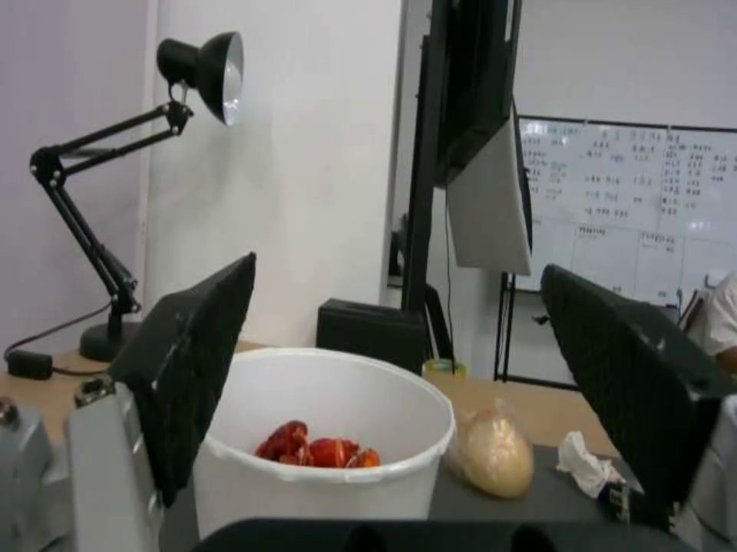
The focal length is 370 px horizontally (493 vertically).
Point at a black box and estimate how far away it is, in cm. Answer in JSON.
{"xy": [387, 334], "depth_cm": 68.1}
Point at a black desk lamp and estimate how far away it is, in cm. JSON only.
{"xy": [211, 67], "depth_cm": 62.2}
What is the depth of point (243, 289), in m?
0.117
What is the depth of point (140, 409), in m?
0.071
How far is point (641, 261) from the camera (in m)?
2.772
